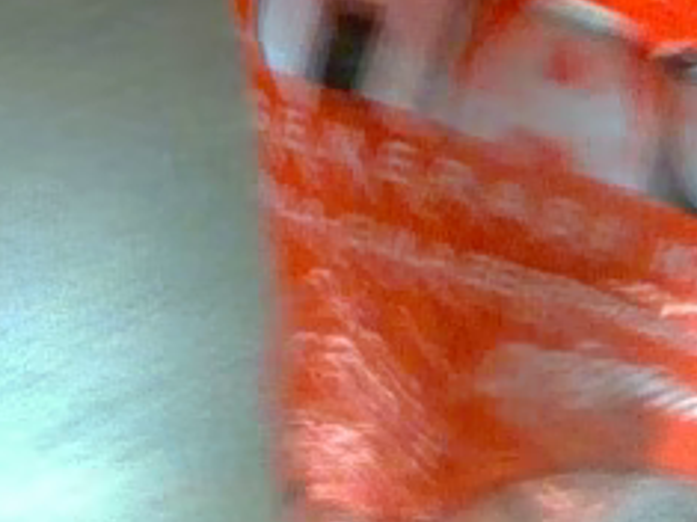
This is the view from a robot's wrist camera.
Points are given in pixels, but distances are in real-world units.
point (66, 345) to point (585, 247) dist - 0.096 m
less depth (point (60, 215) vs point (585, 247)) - Point (585, 247)
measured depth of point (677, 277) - 0.101 m
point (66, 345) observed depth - 0.166 m
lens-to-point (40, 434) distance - 0.175 m
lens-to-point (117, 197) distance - 0.153 m
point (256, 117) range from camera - 0.140 m
